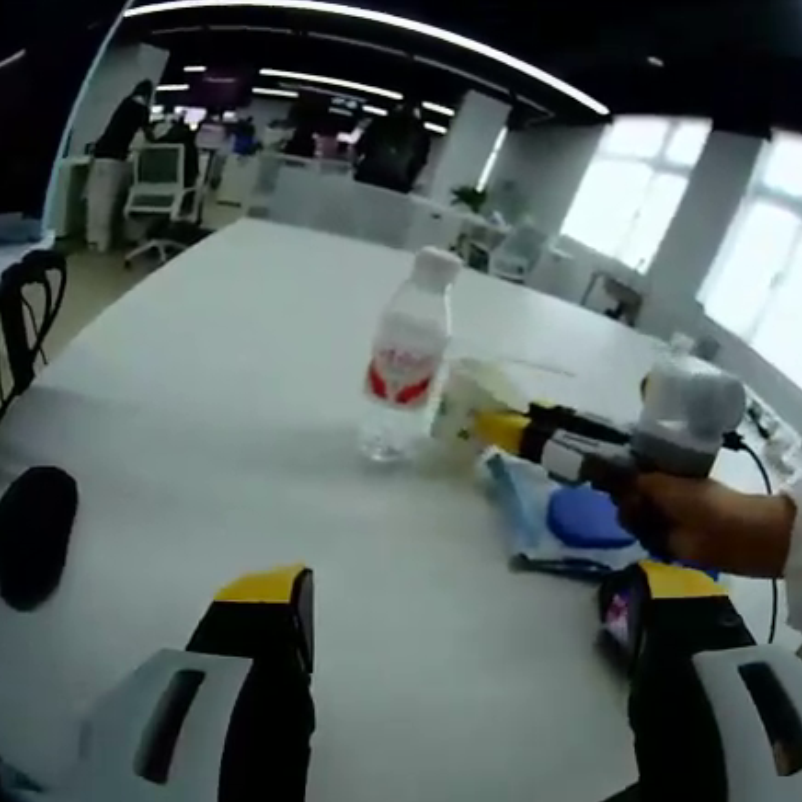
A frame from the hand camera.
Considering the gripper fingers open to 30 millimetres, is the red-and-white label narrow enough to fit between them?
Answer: no
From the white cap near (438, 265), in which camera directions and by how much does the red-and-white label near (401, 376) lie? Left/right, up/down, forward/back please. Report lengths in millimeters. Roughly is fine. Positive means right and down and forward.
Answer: -27, 73, 28
